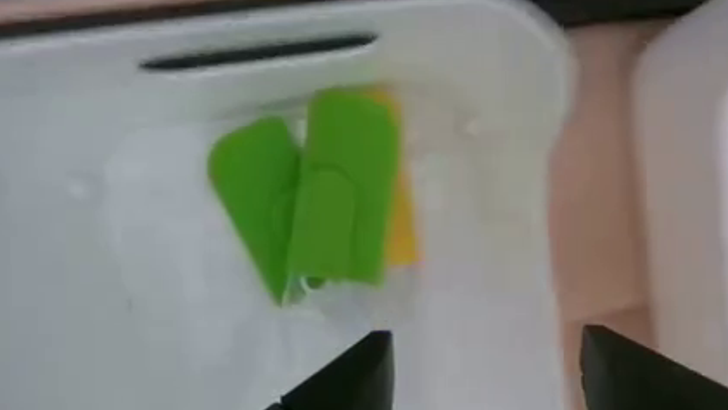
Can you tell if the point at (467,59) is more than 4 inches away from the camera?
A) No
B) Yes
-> B)
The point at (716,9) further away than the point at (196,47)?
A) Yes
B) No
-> A)
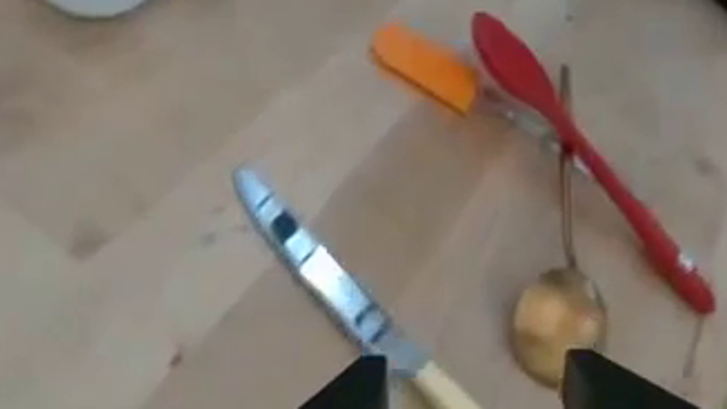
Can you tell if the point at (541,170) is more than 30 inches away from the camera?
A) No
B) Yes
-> A)
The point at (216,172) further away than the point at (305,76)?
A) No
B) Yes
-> A)
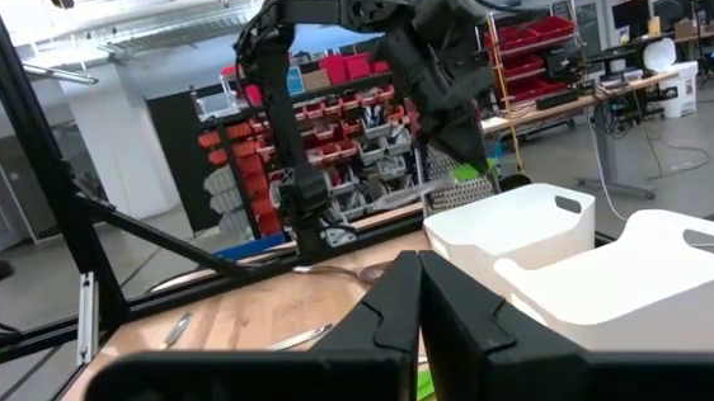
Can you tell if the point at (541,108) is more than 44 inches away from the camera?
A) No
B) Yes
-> B)
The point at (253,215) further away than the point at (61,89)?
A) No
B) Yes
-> A)
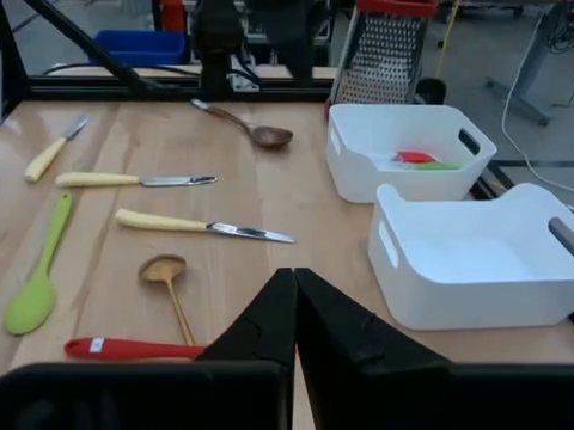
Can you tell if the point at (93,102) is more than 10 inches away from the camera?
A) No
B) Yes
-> B)
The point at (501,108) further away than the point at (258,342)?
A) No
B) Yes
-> B)
